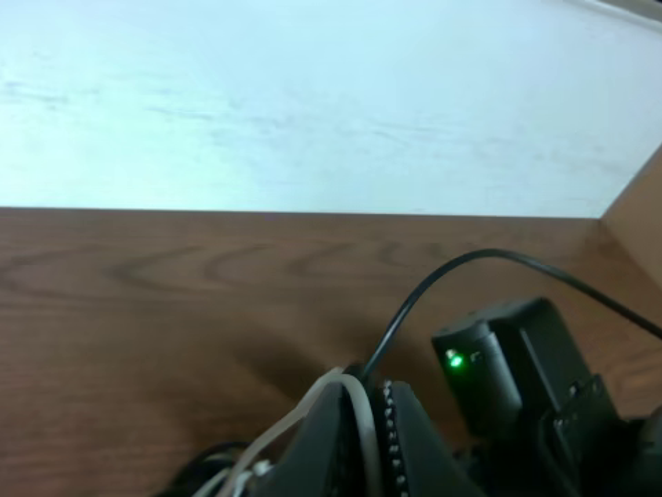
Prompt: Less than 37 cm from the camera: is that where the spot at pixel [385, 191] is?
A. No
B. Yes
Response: A

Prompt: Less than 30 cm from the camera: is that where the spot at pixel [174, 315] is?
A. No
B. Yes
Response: A

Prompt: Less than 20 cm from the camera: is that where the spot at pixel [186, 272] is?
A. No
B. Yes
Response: A

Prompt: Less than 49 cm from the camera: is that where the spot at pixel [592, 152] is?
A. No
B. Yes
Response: A

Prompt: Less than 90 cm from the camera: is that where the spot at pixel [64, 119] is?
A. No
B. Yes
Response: B

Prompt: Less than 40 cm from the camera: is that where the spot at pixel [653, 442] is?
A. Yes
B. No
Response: A

